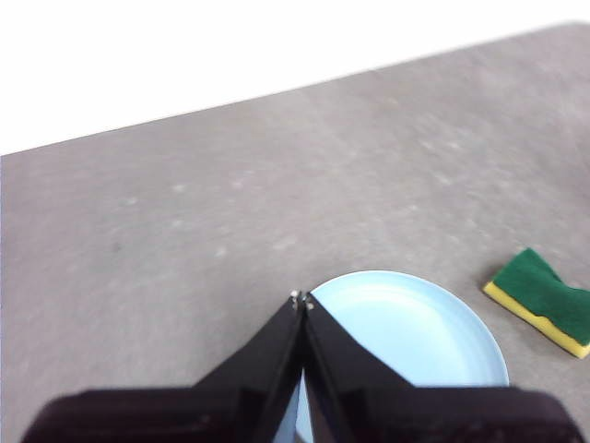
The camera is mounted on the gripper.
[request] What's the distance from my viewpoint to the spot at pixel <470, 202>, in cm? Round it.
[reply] Roughly 56cm from the viewpoint.
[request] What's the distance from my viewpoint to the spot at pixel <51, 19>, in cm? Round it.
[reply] Roughly 57cm from the viewpoint.
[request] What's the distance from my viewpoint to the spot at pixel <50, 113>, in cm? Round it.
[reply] Roughly 65cm from the viewpoint.
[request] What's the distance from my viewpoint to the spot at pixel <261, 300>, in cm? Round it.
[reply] Roughly 45cm from the viewpoint.
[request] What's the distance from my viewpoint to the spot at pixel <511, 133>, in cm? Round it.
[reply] Roughly 67cm from the viewpoint.
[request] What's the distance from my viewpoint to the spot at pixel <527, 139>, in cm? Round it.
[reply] Roughly 65cm from the viewpoint.
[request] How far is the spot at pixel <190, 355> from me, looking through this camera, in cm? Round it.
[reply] 41cm, roughly.
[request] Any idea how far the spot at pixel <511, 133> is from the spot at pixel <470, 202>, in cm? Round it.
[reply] Best guess: 19cm.
